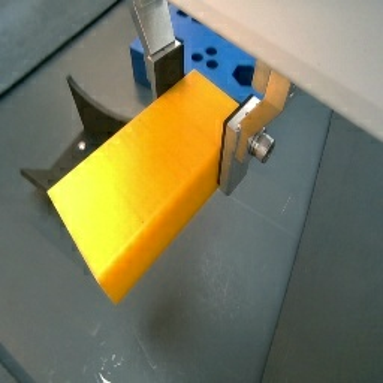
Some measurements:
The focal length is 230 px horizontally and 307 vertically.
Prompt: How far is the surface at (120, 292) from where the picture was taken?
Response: 117 millimeters

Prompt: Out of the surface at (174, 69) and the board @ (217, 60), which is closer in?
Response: The surface at (174, 69)

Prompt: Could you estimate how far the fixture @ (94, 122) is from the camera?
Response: 326 millimeters

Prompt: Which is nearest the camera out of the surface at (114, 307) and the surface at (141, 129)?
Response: The surface at (141, 129)

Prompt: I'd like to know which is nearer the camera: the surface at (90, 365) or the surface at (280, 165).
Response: The surface at (90, 365)

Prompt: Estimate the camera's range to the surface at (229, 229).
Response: 294 millimeters

